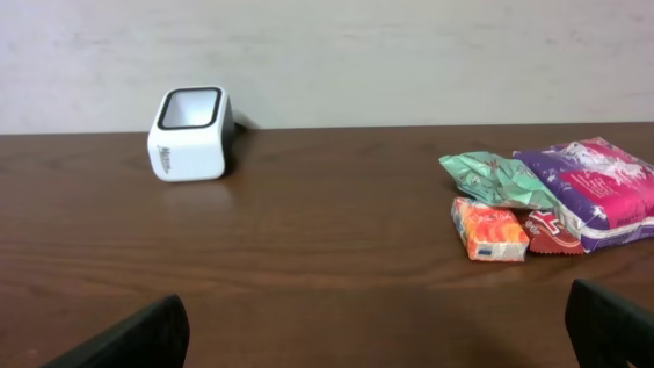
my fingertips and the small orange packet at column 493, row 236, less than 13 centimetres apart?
nope
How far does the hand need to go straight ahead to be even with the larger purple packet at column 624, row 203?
22.5 centimetres
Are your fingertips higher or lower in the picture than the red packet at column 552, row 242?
lower
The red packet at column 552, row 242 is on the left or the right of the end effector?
right
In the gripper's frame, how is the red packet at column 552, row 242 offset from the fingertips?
16.5 centimetres to the right / 11.6 centimetres down / 21.5 centimetres forward
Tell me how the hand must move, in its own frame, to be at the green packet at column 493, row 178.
12.4 centimetres to the right / 8.0 centimetres down / 27.4 centimetres forward
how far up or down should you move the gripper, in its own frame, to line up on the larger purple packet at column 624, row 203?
8.2 centimetres down
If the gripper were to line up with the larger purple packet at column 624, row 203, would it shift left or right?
right
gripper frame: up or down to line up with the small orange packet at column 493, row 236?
down
